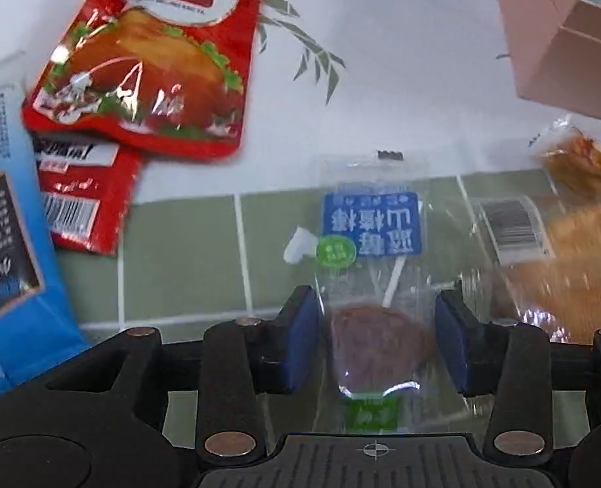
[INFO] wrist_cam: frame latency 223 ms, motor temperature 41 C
(1) how far the red chicken pouch @ x=150, y=52 from the spot at pixel x=36, y=108
Round it. Reply in plain English.
Solution: Just about 6 centimetres.
(2) Please verify whether the lens is less than 15 centimetres from the red chicken pouch @ x=150, y=52.
Solution: nope
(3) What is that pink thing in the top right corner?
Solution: It looks like part of a pink box.
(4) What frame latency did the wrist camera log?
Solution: 223 ms
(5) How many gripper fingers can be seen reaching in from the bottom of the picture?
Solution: There are two gripper fingers.
(6) camera to the spot at pixel x=36, y=108 distance pls
Round it. Reply in plain English.
Solution: Estimated at 18 centimetres.
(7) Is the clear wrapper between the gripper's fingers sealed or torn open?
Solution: It looks sealed
